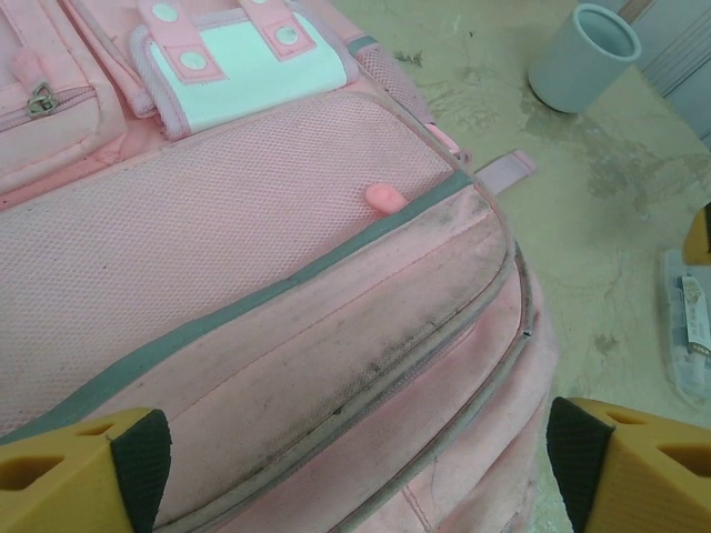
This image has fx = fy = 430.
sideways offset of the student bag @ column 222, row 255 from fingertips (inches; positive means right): -2.2
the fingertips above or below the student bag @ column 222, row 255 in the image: below
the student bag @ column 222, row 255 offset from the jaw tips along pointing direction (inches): 3.8
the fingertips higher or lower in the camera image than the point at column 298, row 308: lower
